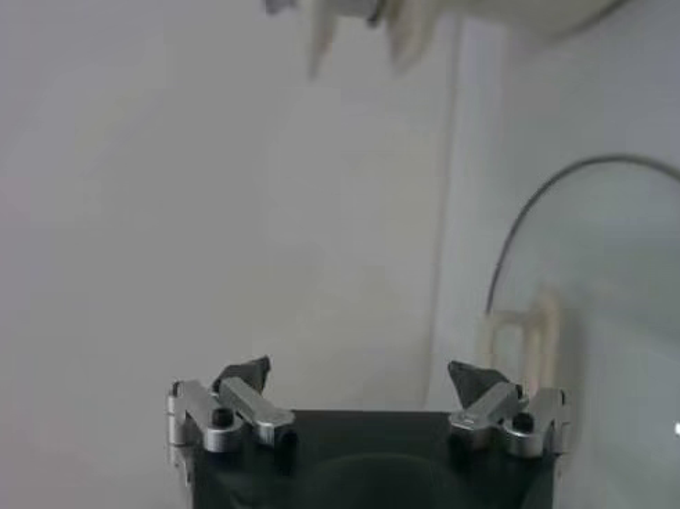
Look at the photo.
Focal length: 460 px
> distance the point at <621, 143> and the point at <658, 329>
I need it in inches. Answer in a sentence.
I'd say 4.3 in.
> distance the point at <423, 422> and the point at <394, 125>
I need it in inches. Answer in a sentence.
I'd say 18.4 in.
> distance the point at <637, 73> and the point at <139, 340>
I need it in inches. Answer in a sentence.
I'd say 22.8 in.
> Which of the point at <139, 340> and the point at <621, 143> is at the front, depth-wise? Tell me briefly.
Closer: the point at <621, 143>
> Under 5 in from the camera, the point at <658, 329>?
No.
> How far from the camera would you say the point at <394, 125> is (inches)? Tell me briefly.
22.5 in, roughly.
